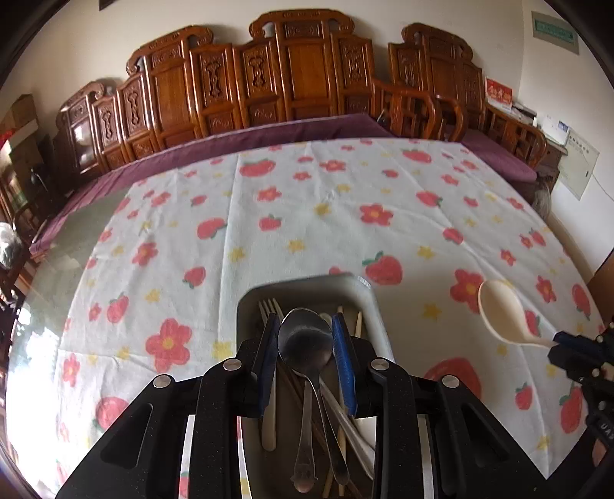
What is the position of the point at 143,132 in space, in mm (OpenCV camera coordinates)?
(-893, -705, 916)

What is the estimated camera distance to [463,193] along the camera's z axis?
1.286 feet

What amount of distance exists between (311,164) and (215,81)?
2.978ft

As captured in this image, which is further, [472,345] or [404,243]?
[404,243]

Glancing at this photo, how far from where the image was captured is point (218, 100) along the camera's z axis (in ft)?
3.00

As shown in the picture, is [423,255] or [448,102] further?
[448,102]

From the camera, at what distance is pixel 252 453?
13.0 cm

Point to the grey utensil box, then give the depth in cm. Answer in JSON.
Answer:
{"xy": [299, 286], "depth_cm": 22.2}

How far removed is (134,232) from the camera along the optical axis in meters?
0.38

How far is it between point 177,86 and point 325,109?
79.4cm

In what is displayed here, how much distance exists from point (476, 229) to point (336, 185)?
0.26m

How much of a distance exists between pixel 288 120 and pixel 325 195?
88.6cm

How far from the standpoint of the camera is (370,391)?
73mm

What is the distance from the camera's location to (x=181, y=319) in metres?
0.25

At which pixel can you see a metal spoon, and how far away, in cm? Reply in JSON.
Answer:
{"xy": [305, 346], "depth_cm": 12.1}

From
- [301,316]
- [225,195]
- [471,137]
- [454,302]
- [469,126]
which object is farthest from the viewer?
[469,126]

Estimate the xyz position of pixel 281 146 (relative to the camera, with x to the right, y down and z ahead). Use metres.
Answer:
(-0.063, -0.288, 0.544)

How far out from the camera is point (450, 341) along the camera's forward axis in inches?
8.51

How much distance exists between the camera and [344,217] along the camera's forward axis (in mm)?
351
